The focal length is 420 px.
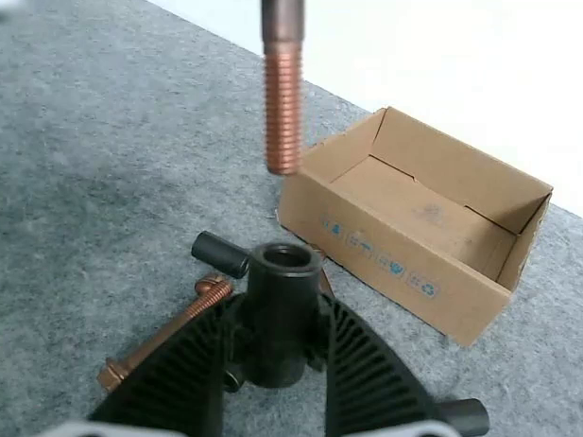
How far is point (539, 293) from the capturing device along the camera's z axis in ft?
1.01

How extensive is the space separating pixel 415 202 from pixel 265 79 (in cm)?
28.3

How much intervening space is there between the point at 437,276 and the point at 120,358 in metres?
0.17

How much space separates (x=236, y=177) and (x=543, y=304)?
0.24 m

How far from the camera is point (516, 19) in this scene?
0.37m

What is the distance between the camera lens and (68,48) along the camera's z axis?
43.9 cm

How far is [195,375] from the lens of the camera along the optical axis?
8.9cm

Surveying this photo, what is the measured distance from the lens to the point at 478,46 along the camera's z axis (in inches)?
15.59

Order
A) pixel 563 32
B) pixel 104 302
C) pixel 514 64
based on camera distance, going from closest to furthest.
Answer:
pixel 104 302 < pixel 563 32 < pixel 514 64

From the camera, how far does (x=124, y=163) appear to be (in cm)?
32.0

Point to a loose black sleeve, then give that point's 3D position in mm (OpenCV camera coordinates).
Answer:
(219,253), at (-43, 21, 255)

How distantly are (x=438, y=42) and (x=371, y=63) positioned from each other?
7.3 cm

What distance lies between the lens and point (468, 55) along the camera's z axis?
15.90 inches

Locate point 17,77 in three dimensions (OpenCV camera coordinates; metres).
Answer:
(-0.239, -0.123, 0.379)

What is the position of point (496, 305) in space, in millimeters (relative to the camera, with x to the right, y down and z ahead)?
(110, 46, 227)

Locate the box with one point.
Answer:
[432, 235]

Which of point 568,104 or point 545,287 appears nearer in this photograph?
point 545,287

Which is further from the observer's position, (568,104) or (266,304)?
(568,104)

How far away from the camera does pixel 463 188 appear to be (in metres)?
0.36
